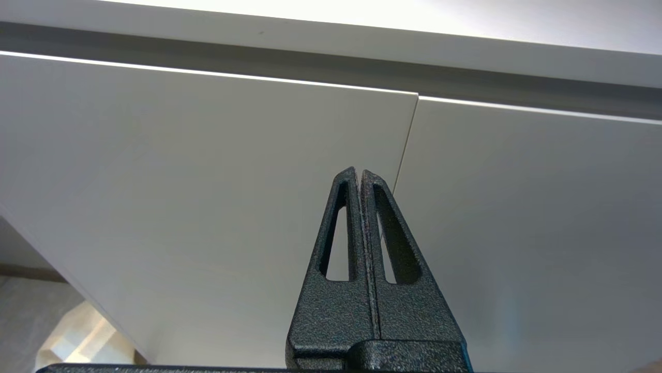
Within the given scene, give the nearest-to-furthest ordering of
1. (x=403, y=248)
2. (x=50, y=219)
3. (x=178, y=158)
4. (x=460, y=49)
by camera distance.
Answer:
1. (x=403, y=248)
2. (x=460, y=49)
3. (x=178, y=158)
4. (x=50, y=219)

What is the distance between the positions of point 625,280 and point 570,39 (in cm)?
29.4

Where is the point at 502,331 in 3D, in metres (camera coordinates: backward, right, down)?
(-0.480, 0.247, 0.200)

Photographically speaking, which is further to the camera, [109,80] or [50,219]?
[50,219]

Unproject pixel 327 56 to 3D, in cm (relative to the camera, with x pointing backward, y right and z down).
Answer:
(-25.4, -0.3, -10.2)

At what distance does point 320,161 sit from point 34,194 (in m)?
0.36

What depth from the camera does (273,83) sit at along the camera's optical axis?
10.28 inches

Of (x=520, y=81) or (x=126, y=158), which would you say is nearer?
(x=520, y=81)

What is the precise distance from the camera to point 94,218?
41.7 centimetres

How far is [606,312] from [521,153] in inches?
12.30

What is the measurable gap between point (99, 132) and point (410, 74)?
0.29m

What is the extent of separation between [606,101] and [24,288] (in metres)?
1.54

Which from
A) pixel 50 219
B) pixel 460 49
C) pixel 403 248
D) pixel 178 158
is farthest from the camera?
pixel 50 219

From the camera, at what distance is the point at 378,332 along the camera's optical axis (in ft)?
0.24

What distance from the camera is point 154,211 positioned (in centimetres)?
38.8

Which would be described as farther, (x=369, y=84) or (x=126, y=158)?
(x=126, y=158)

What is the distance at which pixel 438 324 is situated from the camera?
0.07 meters

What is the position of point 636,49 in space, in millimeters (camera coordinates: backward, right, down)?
(-228, 208, -98)

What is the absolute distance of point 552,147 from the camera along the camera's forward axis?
256mm

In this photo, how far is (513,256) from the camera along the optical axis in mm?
355

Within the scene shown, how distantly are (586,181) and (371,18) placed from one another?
21.8 cm

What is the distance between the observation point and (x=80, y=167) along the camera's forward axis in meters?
0.35

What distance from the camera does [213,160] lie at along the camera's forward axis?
1.052 ft
